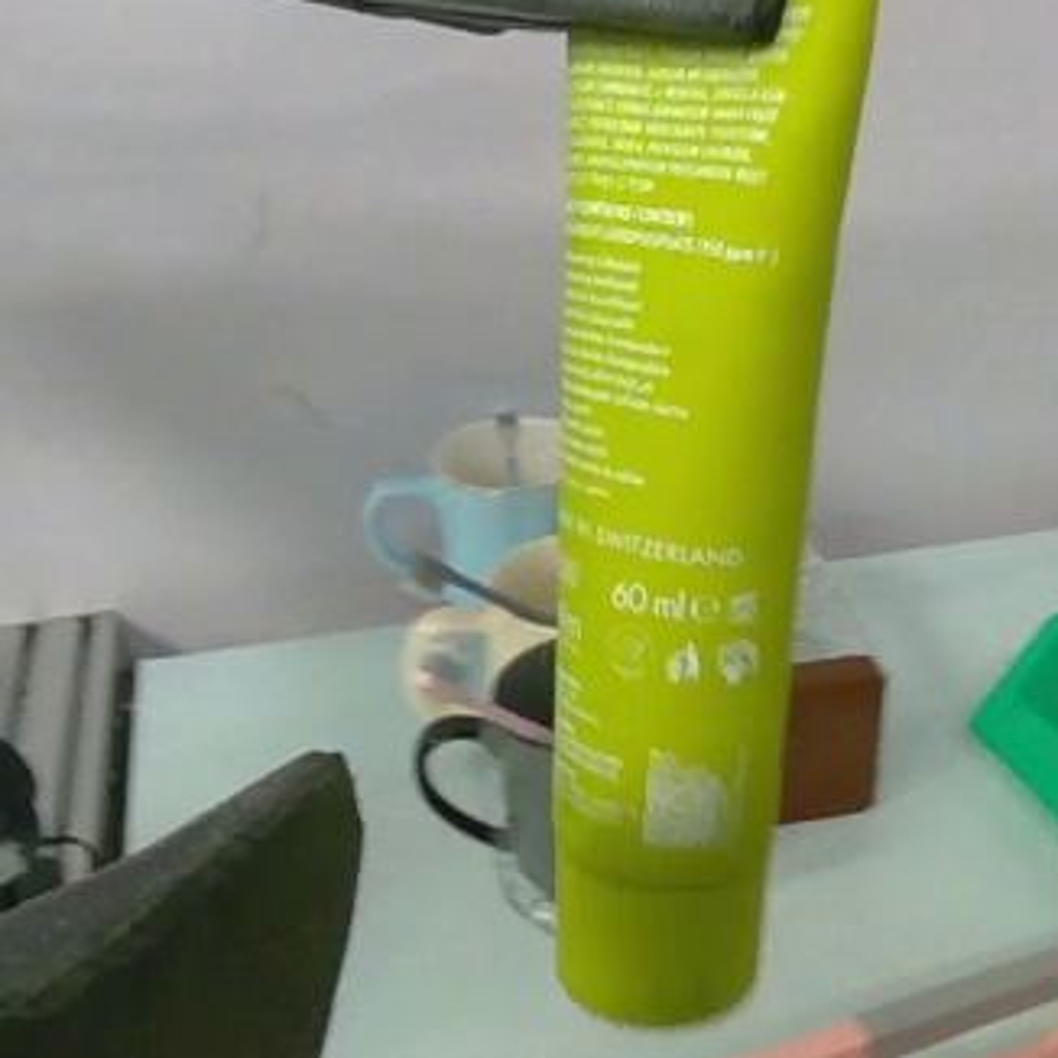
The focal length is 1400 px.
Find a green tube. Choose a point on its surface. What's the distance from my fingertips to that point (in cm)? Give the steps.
Where the fingertips would meet: pixel (706, 780), depth ≈ 14.9 cm
Green tube: pixel (705, 128), depth ≈ 14.8 cm
Ahead = object depth − fingertip depth = 14.8 − 14.9 = -0.1 cm
Right of the fingertips ≈ 0.0 cm
Down from the fingertips ≈ -6.9 cm
Total distance = √(ahead² + right² + down²) = √((-0.1)² + 0.0² + (-6.9)²) = 6.9 cm
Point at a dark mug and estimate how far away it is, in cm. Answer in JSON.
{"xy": [524, 692], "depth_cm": 59.6}
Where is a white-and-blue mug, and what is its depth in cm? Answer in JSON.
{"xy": [485, 491], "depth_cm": 67.9}
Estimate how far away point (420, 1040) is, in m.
0.542
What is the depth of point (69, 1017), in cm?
8.1
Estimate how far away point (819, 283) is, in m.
0.153
